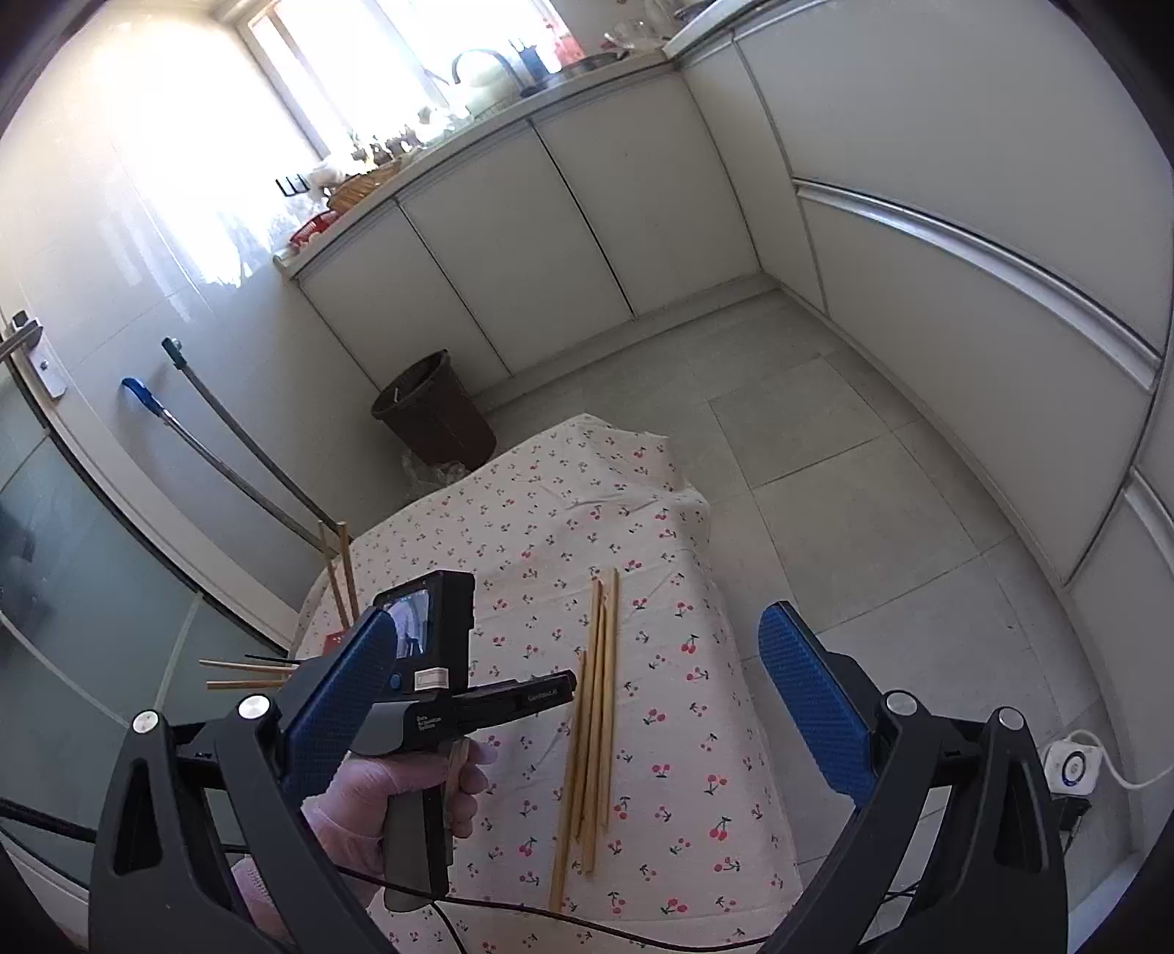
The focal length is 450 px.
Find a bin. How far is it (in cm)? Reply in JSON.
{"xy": [425, 405], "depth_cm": 106.4}
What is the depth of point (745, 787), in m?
0.24
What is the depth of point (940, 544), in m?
0.50
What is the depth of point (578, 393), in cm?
126.5
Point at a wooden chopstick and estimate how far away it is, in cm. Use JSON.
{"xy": [336, 604], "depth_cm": 60.1}
